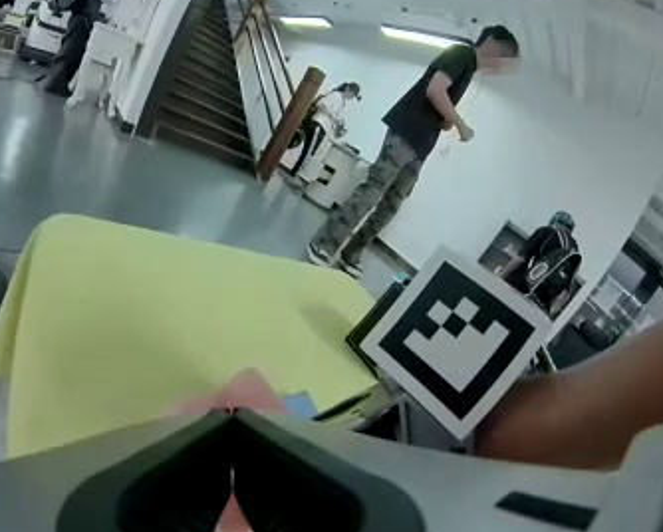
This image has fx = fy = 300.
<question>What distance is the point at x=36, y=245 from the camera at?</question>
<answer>0.7ft</answer>
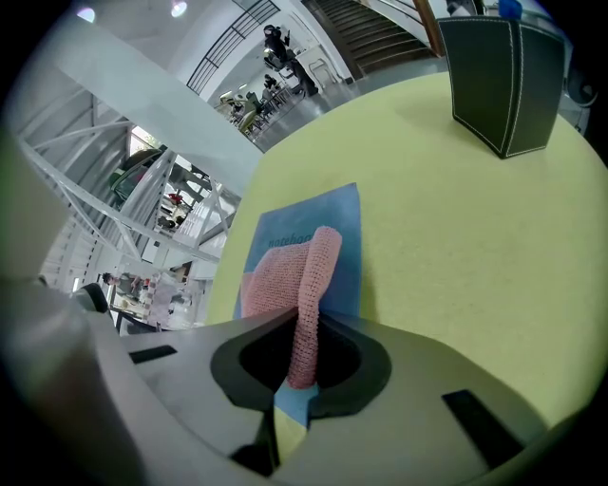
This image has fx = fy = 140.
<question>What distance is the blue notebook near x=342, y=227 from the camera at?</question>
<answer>0.4ft</answer>
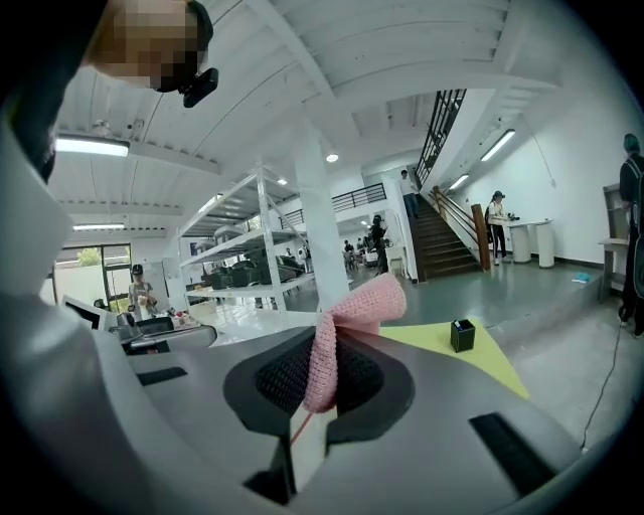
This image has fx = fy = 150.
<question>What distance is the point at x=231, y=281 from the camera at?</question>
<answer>4.7ft</answer>
